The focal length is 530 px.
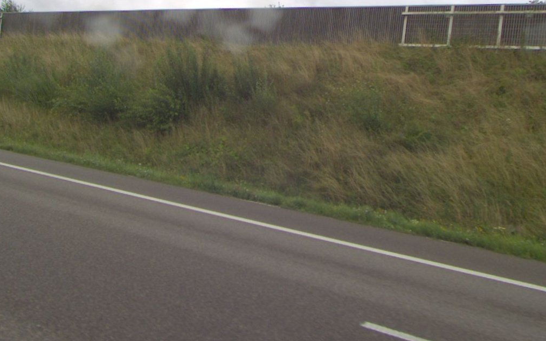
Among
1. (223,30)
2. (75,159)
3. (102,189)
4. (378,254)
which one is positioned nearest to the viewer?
(378,254)

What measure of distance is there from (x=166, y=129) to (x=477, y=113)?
11848mm

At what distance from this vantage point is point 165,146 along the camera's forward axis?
20548mm

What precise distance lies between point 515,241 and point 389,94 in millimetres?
10068

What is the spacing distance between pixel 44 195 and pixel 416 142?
11879mm

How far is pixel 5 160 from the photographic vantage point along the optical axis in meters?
15.1

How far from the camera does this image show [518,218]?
14.4 m

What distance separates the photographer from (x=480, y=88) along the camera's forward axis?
1968 cm

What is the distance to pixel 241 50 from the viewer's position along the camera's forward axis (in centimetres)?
2666

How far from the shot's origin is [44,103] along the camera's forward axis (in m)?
25.8

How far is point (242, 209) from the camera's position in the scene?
457 inches

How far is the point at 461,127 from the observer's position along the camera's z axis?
1841 centimetres

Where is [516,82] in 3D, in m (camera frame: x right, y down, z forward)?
(8.64, -3.05, 19.05)

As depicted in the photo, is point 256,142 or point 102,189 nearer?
point 102,189

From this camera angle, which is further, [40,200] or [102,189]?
[102,189]

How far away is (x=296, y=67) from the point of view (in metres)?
24.0

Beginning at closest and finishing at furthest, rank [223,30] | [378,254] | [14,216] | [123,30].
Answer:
[14,216]
[378,254]
[223,30]
[123,30]

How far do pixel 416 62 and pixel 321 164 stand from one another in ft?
26.0

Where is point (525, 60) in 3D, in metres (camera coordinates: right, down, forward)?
(9.72, -4.08, 20.56)

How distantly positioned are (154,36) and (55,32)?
9655mm

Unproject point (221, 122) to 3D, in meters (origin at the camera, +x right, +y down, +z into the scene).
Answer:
(-2.07, -1.85, 21.13)

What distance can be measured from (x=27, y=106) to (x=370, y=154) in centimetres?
1852

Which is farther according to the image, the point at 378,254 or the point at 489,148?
the point at 489,148
